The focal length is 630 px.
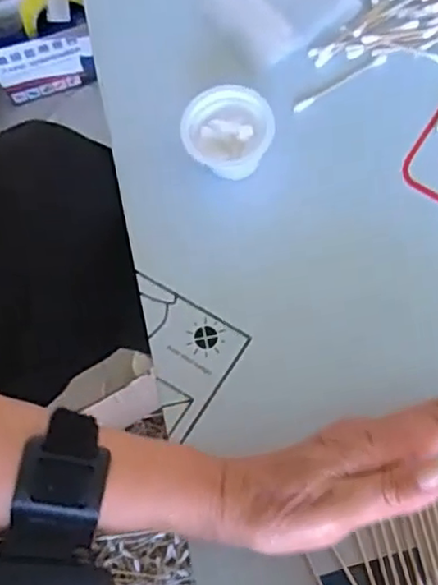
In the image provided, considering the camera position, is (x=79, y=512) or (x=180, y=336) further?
(x=180, y=336)

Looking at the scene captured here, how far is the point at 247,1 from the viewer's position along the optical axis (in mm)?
459

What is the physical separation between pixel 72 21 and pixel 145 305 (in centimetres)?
66.8

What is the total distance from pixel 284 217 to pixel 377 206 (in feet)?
0.197

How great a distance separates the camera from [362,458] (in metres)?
0.270

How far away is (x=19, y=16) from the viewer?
38.59 inches

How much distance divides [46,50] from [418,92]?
2.253 ft

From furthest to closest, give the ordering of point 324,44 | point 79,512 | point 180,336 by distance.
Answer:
point 324,44, point 180,336, point 79,512

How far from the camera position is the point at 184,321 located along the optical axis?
38.8cm

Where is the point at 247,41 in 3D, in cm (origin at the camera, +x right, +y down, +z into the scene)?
(2.2, -16.1, 45.1)

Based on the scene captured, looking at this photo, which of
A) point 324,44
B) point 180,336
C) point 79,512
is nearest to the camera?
point 79,512

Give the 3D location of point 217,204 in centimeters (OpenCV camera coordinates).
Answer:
(0.1, -5.5, 43.3)

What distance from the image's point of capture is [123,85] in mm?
470

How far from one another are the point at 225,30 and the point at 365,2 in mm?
95

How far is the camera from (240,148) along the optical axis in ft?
1.331

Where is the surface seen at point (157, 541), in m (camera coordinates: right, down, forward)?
(-0.070, 0.278, 0.686)

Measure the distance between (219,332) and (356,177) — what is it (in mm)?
133

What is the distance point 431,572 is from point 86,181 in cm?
32.9

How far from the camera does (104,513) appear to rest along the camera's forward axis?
274 mm

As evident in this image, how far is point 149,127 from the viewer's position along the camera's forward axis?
458mm

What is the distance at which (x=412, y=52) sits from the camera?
43.2 cm

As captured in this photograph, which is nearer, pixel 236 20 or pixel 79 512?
pixel 79 512
